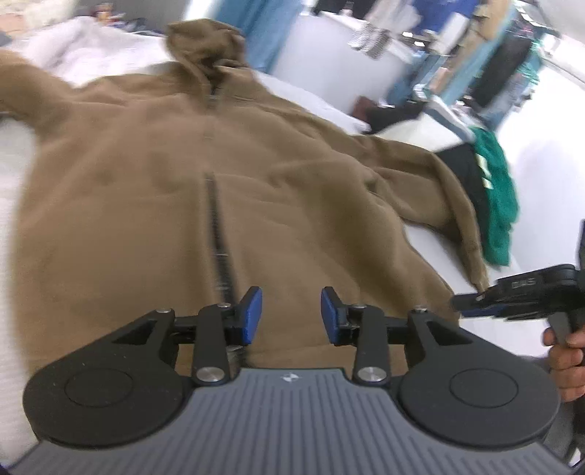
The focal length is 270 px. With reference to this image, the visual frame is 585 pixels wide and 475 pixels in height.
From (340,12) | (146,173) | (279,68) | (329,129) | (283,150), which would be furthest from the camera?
(279,68)

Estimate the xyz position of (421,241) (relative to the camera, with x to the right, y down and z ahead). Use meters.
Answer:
(0.262, 0.026, 0.520)

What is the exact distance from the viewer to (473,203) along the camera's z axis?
2.058 feet

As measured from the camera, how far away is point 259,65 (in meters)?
1.63

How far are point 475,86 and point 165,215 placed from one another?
2168 mm

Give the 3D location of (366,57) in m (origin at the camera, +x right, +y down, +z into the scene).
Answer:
(0.673, -1.587, 2.119)

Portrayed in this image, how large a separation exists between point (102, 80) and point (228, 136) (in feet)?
0.95

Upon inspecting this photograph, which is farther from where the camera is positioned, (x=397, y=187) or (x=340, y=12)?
(x=340, y=12)

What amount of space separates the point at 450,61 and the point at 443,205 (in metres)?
1.46

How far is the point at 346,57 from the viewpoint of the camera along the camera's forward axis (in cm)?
212.1

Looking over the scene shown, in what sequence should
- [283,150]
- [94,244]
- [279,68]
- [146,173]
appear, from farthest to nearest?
[279,68] > [283,150] > [146,173] > [94,244]

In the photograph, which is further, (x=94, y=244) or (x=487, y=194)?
(x=487, y=194)

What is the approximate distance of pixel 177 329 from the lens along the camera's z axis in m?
0.09

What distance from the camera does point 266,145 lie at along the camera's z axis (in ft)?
1.48

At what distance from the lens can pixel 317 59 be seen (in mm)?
2152

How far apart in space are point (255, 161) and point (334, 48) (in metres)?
2.29

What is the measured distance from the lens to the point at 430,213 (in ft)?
1.75

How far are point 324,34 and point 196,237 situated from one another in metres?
2.45

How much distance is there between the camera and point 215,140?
0.41m

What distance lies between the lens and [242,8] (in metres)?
1.67

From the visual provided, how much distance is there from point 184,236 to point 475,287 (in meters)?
0.58

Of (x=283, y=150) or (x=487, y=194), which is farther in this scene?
(x=487, y=194)

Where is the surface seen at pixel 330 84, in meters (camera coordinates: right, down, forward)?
(0.348, -1.380, 2.347)
